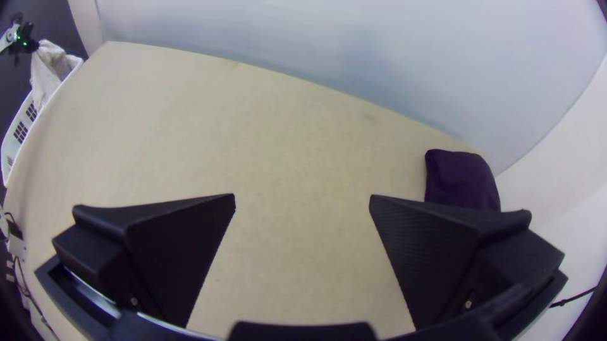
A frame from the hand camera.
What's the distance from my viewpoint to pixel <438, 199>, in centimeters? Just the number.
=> 28.2
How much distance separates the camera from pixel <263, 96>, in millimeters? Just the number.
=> 381
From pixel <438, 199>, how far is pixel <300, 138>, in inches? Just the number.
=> 9.5
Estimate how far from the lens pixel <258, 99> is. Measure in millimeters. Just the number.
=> 376
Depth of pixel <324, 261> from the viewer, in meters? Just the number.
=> 0.245
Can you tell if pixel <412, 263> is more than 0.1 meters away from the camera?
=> no
